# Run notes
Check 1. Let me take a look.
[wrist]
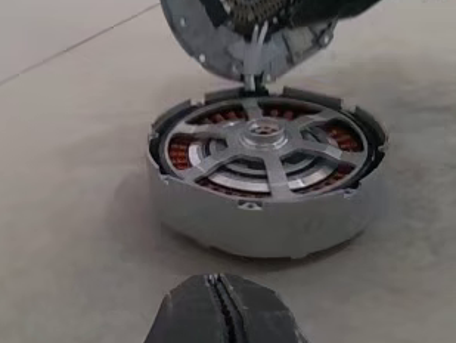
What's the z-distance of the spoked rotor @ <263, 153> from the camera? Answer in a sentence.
The spoked rotor @ <263, 153> sits about 212 millimeters away.
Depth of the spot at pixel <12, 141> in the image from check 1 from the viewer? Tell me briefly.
Looks like 279 millimeters.
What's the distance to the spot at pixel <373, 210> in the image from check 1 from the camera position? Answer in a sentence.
The camera is 207 millimeters from the spot at pixel <373, 210> in the image from check 1.
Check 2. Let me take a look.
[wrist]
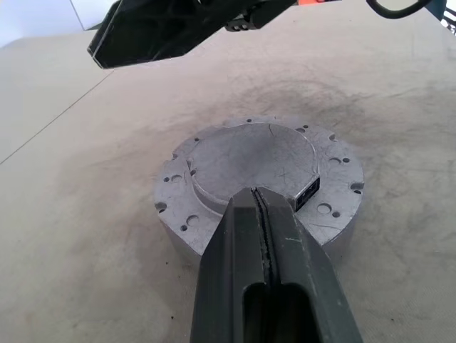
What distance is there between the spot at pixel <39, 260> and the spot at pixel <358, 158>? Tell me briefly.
190 millimeters
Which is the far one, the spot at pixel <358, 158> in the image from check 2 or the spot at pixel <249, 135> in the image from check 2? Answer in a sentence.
The spot at pixel <358, 158> in the image from check 2 lies farther out.
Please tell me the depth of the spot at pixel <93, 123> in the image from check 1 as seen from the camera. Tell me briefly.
About 295 millimeters from the camera.
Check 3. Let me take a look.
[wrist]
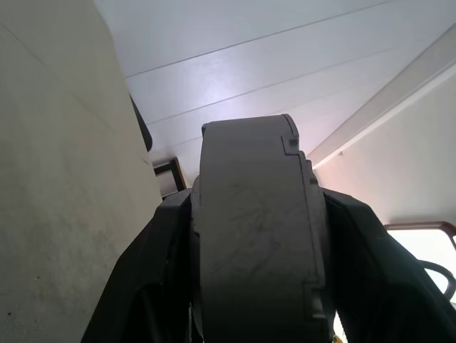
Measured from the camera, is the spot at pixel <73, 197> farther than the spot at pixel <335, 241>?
yes
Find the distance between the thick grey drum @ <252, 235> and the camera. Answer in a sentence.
It's roughly 68 millimeters from the lens.
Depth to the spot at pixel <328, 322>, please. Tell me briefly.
62 millimeters, roughly.
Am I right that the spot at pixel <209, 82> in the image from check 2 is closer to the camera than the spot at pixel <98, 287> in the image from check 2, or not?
no
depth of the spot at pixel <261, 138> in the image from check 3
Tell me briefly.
88 millimeters, roughly.
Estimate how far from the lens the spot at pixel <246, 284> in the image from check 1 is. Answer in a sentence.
The camera is 91 millimeters from the spot at pixel <246, 284> in the image from check 1.
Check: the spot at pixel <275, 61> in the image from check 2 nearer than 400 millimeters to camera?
yes
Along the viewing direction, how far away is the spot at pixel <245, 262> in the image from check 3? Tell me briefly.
66 millimeters, roughly.
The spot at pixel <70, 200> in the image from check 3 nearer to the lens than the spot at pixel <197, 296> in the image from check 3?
no
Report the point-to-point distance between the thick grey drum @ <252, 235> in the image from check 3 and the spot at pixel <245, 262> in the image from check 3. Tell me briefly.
roughly 6 millimeters
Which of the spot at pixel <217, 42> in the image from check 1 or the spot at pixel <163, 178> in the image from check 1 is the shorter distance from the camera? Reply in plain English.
Going with the spot at pixel <163, 178> in the image from check 1.
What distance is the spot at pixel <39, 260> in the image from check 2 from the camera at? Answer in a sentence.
The spot at pixel <39, 260> in the image from check 2 sits about 147 millimeters away.
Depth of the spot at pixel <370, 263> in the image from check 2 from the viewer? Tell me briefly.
Depth: 121 millimeters.
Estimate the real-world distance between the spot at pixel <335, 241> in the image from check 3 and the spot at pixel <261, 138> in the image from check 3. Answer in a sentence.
It's about 37 millimeters.
